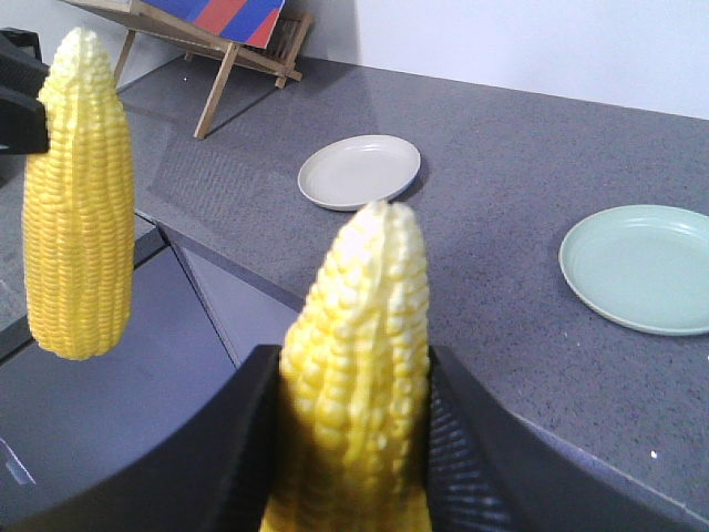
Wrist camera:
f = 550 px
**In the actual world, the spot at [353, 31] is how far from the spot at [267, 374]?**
Around 123.8 cm.

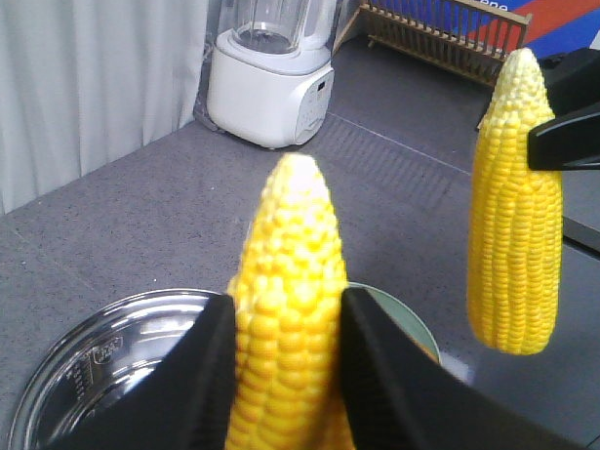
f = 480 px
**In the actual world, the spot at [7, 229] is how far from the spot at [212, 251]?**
Around 27.7 cm.

